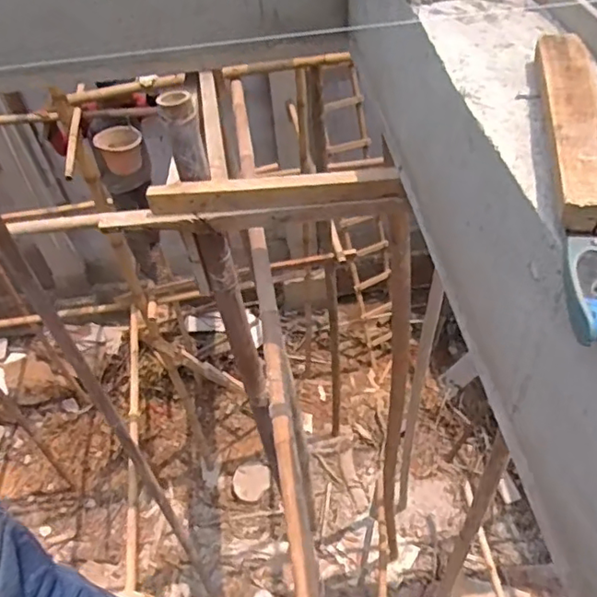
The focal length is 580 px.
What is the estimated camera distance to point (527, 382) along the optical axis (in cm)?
66.6

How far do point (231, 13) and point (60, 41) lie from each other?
0.432 meters

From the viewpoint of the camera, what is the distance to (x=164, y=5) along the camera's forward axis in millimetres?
1379

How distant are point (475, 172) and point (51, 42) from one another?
3.902 feet

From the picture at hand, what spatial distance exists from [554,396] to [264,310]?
1.452 m

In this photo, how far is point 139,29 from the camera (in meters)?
1.417

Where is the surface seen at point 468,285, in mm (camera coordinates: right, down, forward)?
(246, -19, 839)

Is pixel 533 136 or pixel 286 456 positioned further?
pixel 286 456

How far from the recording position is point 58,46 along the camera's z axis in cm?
144.8

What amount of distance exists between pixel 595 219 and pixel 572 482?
0.890 ft

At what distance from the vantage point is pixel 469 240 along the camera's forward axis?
2.649 ft

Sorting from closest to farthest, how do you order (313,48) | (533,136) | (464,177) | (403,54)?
(533,136), (464,177), (403,54), (313,48)

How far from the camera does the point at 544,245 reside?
580mm

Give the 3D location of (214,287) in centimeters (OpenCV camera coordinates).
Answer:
(-20.8, -2.6, 143.0)

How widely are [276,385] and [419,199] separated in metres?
0.931

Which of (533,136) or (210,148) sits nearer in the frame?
(533,136)

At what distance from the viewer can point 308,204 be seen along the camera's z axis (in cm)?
121.2

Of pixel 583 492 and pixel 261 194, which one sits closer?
pixel 583 492

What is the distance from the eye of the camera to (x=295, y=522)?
1.487 metres

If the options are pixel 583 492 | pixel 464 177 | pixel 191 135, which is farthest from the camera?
pixel 191 135

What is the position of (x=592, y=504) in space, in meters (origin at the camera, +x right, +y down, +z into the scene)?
(0.285, 0.200, 0.562)

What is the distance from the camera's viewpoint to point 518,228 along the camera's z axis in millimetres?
624

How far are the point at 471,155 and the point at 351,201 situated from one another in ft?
1.556
